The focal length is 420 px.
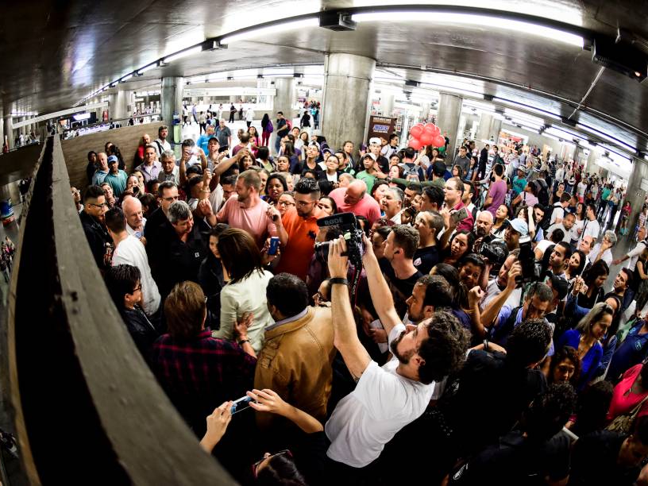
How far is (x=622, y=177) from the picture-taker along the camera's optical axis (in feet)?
49.6

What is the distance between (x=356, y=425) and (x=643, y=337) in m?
3.13

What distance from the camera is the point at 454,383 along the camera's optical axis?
252 centimetres

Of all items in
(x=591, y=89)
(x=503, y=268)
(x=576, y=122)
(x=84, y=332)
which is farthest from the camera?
(x=576, y=122)

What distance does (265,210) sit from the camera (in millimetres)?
4248

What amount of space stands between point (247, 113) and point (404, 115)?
408 inches

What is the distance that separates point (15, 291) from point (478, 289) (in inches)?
125

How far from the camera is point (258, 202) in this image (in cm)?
427

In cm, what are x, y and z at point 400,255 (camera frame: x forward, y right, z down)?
(322, 58, 9)

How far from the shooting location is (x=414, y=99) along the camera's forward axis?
2842 centimetres

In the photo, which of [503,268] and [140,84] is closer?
[503,268]

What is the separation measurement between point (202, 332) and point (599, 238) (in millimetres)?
12672

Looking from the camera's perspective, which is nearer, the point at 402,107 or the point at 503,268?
the point at 503,268

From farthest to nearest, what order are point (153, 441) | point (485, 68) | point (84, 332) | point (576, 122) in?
1. point (576, 122)
2. point (485, 68)
3. point (84, 332)
4. point (153, 441)

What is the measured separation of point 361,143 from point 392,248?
309 inches

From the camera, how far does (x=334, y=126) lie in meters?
10.4

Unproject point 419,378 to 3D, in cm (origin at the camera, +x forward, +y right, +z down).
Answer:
(190, 43, 60)

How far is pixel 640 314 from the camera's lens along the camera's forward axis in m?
4.59

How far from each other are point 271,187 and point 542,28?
3374 millimetres

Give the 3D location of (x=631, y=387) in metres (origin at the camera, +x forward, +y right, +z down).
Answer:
(3.08, 2.22, 1.05)

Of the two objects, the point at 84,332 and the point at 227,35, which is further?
the point at 227,35

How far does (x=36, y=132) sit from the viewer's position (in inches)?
372

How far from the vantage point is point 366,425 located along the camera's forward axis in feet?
6.45
